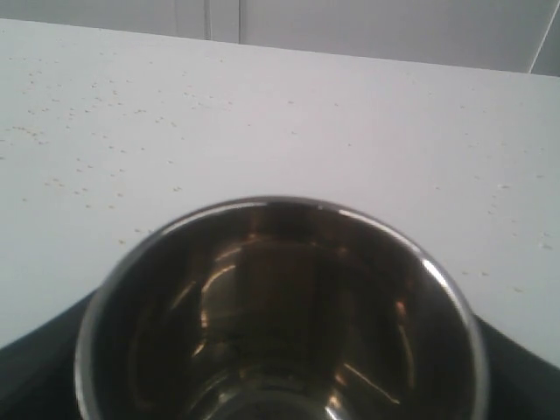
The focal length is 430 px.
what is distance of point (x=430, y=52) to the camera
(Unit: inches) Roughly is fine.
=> 32 in
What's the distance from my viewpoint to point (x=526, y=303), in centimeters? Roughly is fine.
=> 18 cm
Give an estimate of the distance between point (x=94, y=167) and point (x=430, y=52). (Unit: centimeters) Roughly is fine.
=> 74 cm
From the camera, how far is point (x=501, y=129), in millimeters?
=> 301 mm
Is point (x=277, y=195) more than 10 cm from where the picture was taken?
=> yes
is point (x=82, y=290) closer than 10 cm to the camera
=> no
